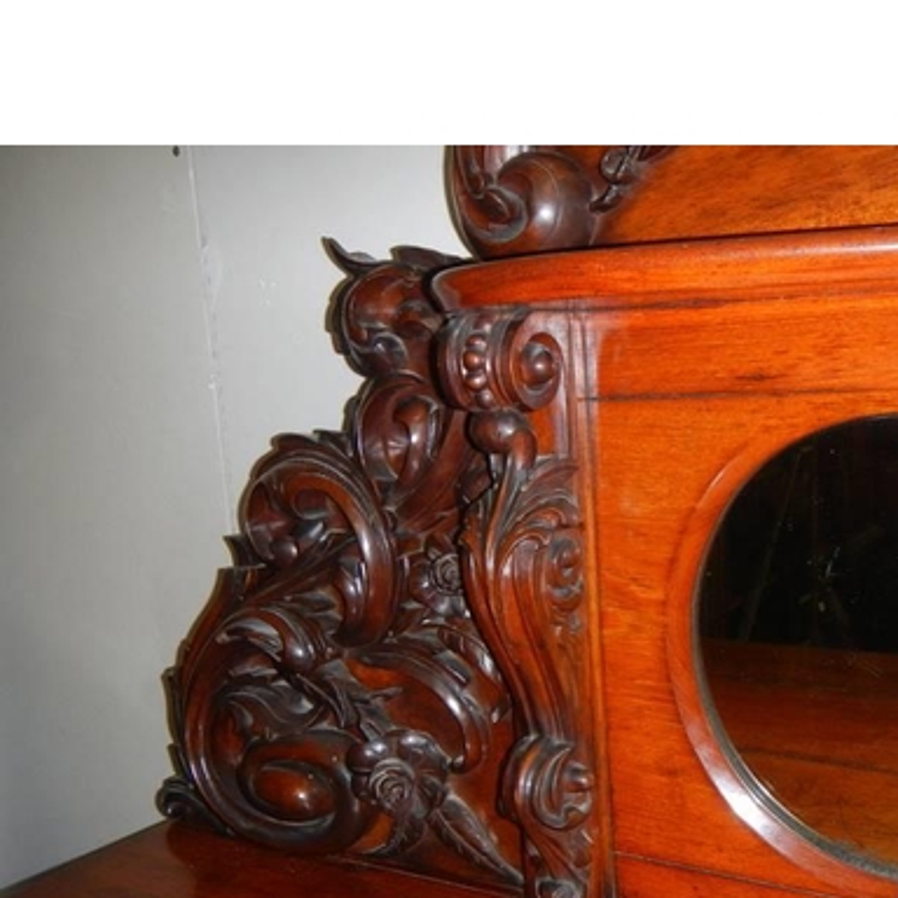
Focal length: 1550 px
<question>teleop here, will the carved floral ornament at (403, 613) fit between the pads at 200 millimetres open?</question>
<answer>no</answer>
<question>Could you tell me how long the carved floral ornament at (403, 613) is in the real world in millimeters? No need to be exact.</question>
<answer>430</answer>
